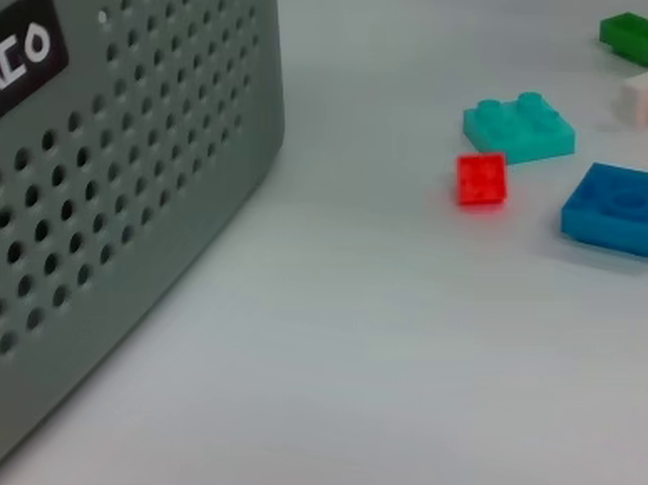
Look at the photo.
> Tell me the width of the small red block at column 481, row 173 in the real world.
Approx. 15mm.
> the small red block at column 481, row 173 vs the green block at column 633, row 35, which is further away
The green block.
